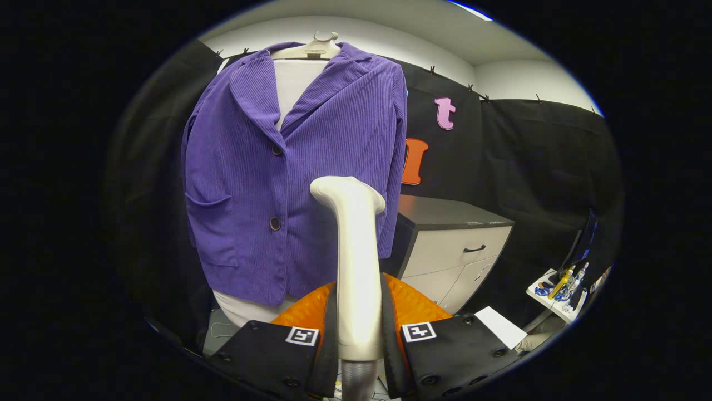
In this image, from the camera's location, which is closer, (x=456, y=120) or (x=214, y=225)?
(x=214, y=225)

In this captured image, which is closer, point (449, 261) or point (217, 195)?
point (217, 195)

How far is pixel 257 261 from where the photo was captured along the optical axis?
26.8 centimetres

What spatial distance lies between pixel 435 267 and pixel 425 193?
757 millimetres

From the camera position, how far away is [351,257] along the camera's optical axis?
12.1 centimetres

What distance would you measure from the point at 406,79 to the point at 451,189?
92.6cm

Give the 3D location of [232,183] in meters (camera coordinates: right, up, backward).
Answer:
(-0.206, 0.045, -0.239)

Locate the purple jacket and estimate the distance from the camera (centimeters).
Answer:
(267,184), 25.3 centimeters

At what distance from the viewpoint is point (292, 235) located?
0.273 meters

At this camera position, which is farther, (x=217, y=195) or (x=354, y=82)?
(x=354, y=82)

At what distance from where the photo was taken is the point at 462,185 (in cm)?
118.9

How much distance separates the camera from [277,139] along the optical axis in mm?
228

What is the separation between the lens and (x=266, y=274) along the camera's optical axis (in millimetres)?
274

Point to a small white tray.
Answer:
(565, 309)

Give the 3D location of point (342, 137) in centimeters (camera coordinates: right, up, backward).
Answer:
(-2.8, 13.0, -27.2)

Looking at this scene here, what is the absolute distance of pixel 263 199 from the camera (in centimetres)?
25.7

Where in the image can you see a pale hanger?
(314, 47)

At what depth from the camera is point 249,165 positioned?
24.1 centimetres

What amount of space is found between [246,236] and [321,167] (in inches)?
7.13

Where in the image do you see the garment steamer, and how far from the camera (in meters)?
[356, 262], 0.118 meters

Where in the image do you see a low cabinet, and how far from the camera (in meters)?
[453,245], 0.452 meters

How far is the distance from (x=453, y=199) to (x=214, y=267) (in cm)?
136.0
